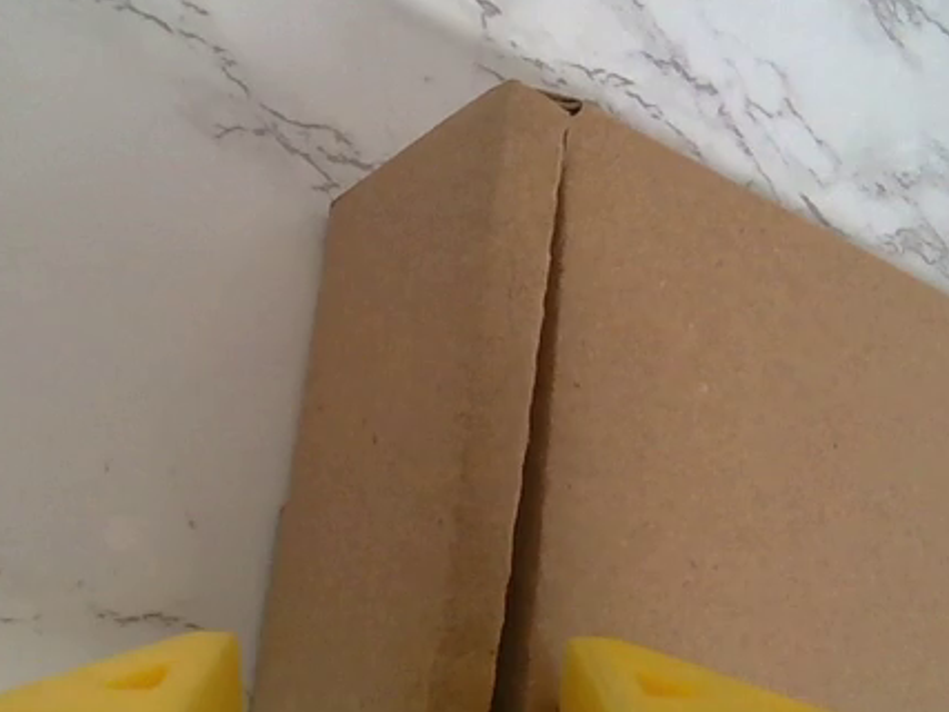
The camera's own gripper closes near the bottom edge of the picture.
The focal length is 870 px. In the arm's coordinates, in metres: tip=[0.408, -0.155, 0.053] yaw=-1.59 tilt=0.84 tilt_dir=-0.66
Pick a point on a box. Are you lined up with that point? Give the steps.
Box: at (616, 401)
Going straight down, the gripper lands at: (403, 681)
Error right in the picture ≈ 0.023 m
Error up in the picture ≈ 0.032 m
Picture right, in the arm's axes = (cos(yaw), sin(yaw)) = (cos(-1.59), sin(-1.59)) = (-0.019, -1.000)
Picture up, in the arm's axes = (-sin(yaw), cos(yaw)) = (1.000, -0.019)
Move = error right · picture right + error up · picture up = 0.023 · (-0.019, -1.000) + 0.032 · (1.000, -0.019) = (0.032, -0.024) m
New position = tip + move = (0.408, -0.155) + (0.032, -0.024) = (0.440, -0.179) m
Distance to move = √(0.032² + (-0.024)²) = 0.040 m
Lined up (within 0.02 m)? 0.040 ≥ 0.02, so no
